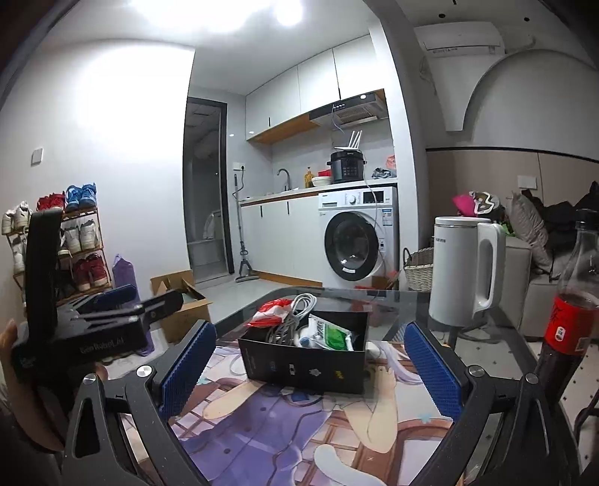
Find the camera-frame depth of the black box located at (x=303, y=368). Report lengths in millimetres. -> It's about 276 millimetres away.
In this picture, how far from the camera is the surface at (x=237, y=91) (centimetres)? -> The surface at (x=237, y=91) sits about 220.6 centimetres away.
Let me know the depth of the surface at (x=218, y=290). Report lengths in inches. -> I'd say 85.1 inches.
